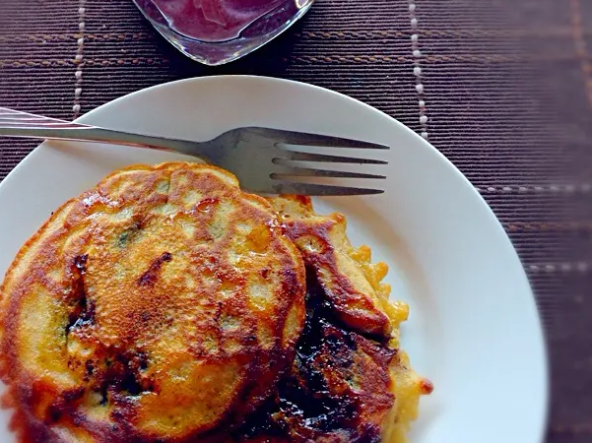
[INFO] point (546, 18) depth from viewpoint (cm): 49.4
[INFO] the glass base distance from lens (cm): 45.9
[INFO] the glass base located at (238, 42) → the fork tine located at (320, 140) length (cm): 5.5
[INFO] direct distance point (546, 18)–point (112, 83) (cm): 18.7
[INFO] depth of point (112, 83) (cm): 47.1
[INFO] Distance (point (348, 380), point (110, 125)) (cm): 13.0
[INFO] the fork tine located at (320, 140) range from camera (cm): 43.8
